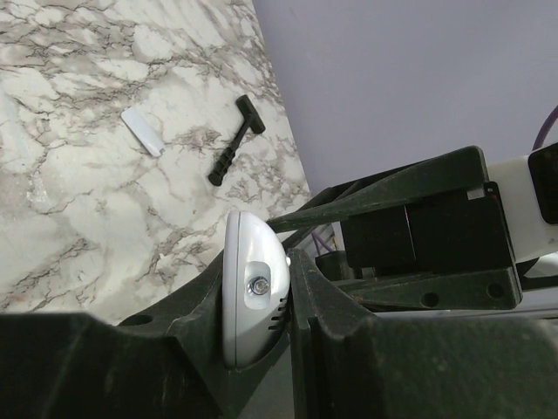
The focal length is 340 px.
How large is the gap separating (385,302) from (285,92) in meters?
0.723

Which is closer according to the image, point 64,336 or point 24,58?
point 64,336

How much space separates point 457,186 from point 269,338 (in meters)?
0.143

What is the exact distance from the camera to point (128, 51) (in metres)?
0.404

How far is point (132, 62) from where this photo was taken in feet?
1.333

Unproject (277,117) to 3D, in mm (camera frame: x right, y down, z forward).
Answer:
(-8, -211, 750)

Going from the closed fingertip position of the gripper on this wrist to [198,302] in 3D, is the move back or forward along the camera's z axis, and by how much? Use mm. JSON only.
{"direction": "back", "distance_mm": 61}

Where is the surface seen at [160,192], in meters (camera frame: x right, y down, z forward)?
(-0.142, -0.025, 0.402)

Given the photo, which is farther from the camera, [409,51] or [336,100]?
[336,100]

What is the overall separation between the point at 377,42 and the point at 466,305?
0.682m

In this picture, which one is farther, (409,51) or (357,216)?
(409,51)

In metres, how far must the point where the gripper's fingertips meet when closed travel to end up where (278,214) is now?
0.502

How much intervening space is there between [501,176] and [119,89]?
1.245 ft

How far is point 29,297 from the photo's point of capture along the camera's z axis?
259 millimetres

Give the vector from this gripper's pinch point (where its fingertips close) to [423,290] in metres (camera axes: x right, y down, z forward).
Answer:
(0.084, 0.023, 0.036)

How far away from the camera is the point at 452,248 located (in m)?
0.197

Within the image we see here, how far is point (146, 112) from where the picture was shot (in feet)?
1.339

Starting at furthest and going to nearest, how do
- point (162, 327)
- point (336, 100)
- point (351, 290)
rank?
point (336, 100) → point (351, 290) → point (162, 327)

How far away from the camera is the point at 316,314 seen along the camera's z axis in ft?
0.259

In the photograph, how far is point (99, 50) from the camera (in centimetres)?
36.9

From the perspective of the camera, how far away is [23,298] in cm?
25.6

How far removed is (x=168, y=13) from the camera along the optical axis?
0.489 metres

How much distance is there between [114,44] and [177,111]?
4.12 inches

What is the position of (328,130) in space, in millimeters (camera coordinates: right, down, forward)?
(110, -195, 800)

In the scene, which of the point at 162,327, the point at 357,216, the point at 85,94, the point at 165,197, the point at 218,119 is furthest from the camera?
the point at 218,119

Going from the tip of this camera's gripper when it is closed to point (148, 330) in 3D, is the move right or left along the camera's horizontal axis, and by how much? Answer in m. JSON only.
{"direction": "left", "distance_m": 0.019}

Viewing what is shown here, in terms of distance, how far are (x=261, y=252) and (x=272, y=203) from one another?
544mm
